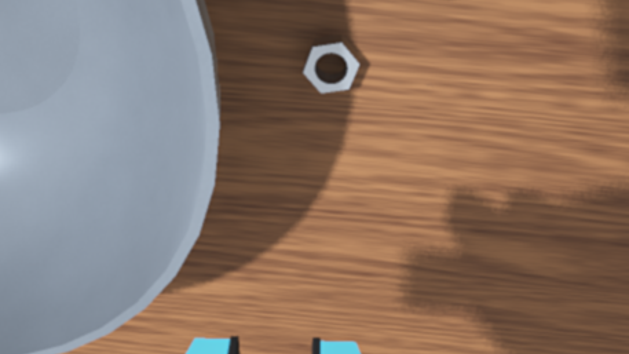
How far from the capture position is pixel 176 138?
184 millimetres

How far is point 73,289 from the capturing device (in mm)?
198

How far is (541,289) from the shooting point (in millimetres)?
253

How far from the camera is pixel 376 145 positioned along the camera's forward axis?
0.722 ft

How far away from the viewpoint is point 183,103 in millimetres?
178

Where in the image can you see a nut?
[326, 79]

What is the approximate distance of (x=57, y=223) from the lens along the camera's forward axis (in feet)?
0.699

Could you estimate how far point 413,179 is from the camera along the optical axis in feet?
0.745

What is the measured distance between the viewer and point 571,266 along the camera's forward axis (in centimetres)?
24.6

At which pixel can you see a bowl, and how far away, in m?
[32,148], 0.219 m

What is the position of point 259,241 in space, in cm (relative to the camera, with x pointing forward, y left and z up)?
(24.6, 2.3, -2.7)
